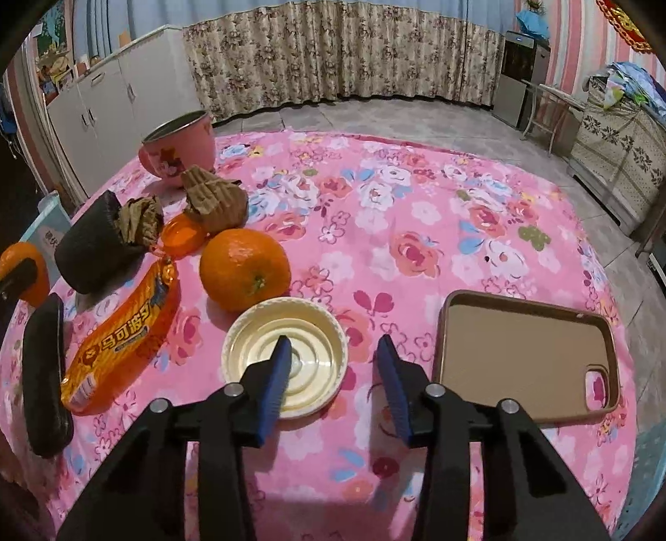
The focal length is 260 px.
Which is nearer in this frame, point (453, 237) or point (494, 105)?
point (453, 237)

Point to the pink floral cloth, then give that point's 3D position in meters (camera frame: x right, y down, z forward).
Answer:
(416, 200), at (0.070, -0.059, 0.202)

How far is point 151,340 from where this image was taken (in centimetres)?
12.8

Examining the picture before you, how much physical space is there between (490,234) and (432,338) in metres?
0.105

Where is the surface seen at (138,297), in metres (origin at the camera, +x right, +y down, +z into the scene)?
(-0.141, 0.019, 0.149)

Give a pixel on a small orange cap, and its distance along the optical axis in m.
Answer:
(183, 233), 0.179 m

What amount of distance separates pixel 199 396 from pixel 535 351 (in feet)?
0.635

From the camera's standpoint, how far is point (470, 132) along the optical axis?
4.993ft

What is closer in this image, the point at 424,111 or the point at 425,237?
the point at 425,237

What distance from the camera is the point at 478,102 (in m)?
1.970

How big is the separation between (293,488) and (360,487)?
3.0cm

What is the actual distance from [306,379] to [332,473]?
0.048 metres

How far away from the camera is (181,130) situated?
0.188 metres

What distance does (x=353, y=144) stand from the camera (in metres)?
0.267

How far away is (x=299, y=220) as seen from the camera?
7.57 inches

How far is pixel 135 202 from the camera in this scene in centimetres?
17.2

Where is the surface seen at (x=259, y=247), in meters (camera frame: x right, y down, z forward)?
(-0.038, -0.012, 0.129)

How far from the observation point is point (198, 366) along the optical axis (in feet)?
0.409

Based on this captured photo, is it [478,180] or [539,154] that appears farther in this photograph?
[539,154]
